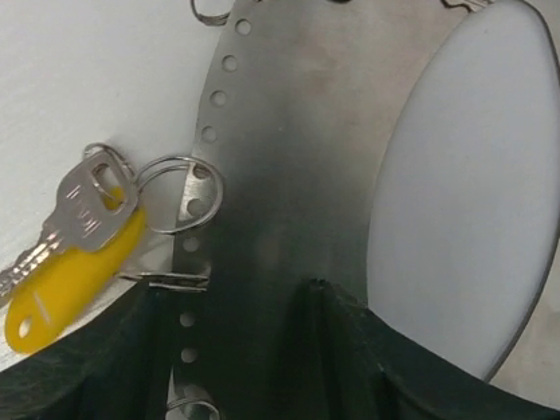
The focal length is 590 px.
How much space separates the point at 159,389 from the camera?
11.9cm

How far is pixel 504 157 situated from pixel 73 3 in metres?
0.118

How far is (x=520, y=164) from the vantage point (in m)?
0.157

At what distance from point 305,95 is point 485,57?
50mm

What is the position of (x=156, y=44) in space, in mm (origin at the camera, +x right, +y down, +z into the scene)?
(-31, -41, 146)

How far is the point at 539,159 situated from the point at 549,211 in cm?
1.4

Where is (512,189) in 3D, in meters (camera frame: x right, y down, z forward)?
(0.061, -0.005, 0.157)

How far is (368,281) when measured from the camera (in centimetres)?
15.1

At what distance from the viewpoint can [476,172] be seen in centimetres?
15.6

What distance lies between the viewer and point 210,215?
0.460 feet

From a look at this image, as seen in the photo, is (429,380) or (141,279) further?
(141,279)

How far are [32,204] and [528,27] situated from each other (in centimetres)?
13.6

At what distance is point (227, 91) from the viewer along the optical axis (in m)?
0.142

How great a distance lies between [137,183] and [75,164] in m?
0.017

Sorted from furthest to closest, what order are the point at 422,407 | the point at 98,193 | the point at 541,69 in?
the point at 541,69
the point at 98,193
the point at 422,407

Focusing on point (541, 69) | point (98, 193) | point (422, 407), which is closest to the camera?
point (422, 407)

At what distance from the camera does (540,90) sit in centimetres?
15.7

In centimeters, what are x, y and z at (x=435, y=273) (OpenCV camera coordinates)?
(4.1, 1.7, 15.5)

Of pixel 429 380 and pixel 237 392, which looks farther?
pixel 237 392

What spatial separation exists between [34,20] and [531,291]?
147mm

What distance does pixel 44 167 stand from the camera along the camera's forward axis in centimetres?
14.4

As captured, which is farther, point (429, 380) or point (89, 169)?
point (89, 169)

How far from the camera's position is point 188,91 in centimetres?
14.6
